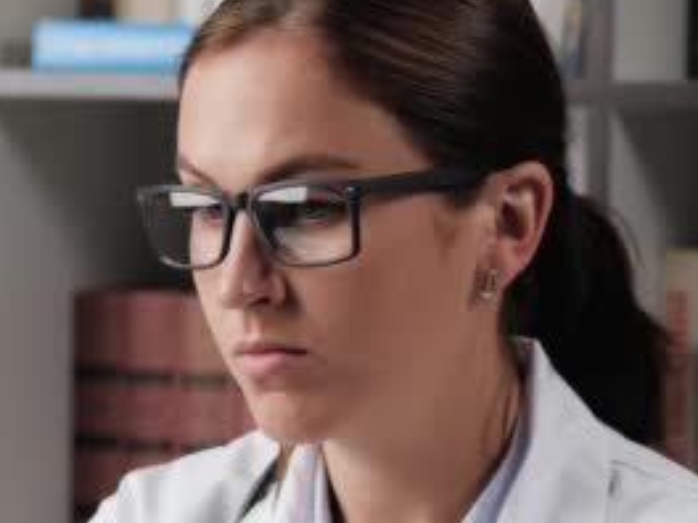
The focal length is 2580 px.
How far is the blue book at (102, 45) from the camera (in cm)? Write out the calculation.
Opposite edges: (30, 44), (187, 46)
Real size ≈ 14.6 cm
Size in the image = √((187 - 30)² + (46 - 44)²) = 157 px
Distance = focal length · real size / size in the image = 2580 · 14.6 / 157 = 239.9 cm
